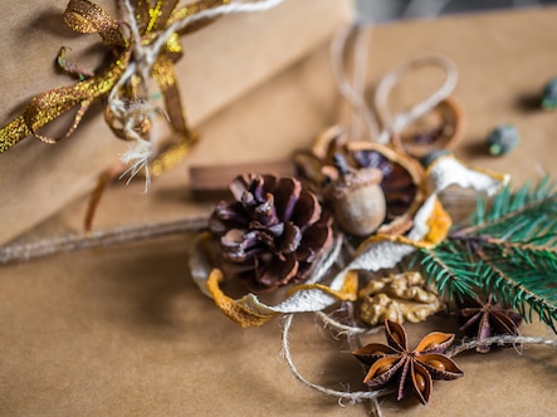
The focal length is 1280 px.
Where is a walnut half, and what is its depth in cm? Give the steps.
Position in the image: (396, 300)
Opposite edges: (356, 304), (438, 297)
Size in pixels = √((438 - 356)² + (304 - 297)²) = 82 px
True size ≈ 2.5 cm
Distance = focal length · true size / size in pixels = 1280 · 2.5 / 82 = 39.0 cm
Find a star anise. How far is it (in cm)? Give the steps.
Position in the image: (408, 362)
Opposite edges: (352, 353), (458, 367)
Size in pixels = √((458 - 352)² + (367 - 353)²) = 107 px
True size ≈ 3.1 cm
Distance = focal length · true size / size in pixels = 1280 · 3.1 / 107 = 37.1 cm
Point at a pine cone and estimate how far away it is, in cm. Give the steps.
Position in the image: (270, 231)
Opposite edges: (221, 201), (318, 260)
Size in pixels = √((318 - 221)² + (260 - 201)²) = 114 px
True size ≈ 3.4 cm
Distance = focal length · true size / size in pixels = 1280 · 3.4 / 114 = 38.2 cm
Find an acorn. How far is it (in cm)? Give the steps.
Position in the image: (356, 199)
Opposite edges: (341, 155), (367, 234)
Size in pixels = √((367 - 341)² + (234 - 155)²) = 83 px
True size ≈ 2.5 cm
Distance = focal length · true size / size in pixels = 1280 · 2.5 / 83 = 38.6 cm
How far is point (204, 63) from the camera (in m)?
0.433
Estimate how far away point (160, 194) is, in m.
0.436
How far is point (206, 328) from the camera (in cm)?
39.6
